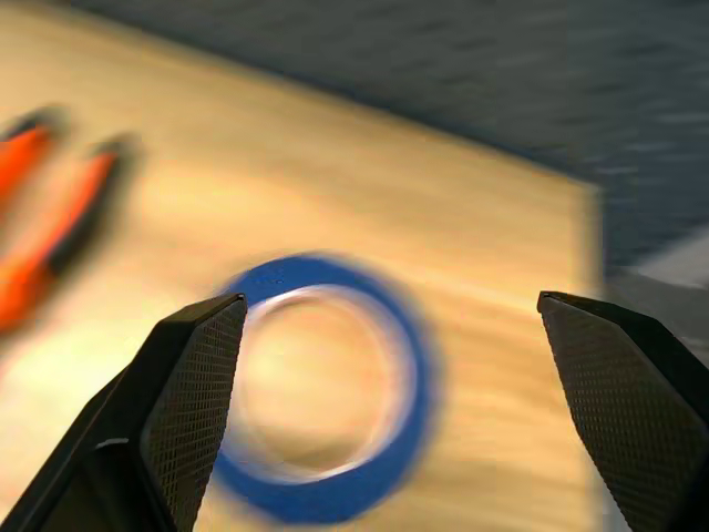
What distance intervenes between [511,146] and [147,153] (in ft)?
0.716

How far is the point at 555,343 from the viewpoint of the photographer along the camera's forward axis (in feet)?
0.320

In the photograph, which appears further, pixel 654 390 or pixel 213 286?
pixel 213 286

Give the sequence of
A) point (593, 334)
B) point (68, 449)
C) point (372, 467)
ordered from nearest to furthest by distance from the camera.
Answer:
point (68, 449) < point (593, 334) < point (372, 467)

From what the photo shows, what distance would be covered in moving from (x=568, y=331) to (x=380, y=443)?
4.81 inches

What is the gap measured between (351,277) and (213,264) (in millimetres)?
68

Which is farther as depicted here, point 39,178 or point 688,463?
point 39,178

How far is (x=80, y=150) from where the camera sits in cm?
21.8

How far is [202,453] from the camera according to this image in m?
0.074

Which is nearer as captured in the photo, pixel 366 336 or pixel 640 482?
pixel 640 482

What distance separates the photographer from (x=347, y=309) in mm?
216

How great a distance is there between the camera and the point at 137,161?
22.4 centimetres

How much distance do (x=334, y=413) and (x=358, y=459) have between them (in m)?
0.021

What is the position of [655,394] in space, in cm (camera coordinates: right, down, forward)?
(4.6, 1.9, 6.5)

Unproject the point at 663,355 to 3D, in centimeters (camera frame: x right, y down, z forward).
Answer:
(4.9, 1.4, 6.7)

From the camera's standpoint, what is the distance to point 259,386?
0.193 meters

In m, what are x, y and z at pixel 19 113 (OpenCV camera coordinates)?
(-0.166, -0.077, 0.218)

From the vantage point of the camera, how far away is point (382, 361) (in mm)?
209

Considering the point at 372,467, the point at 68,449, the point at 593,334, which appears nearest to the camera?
the point at 68,449

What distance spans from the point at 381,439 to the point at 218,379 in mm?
125

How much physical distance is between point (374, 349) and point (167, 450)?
15.3cm

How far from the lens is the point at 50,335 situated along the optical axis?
183mm

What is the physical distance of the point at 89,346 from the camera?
7.27 inches
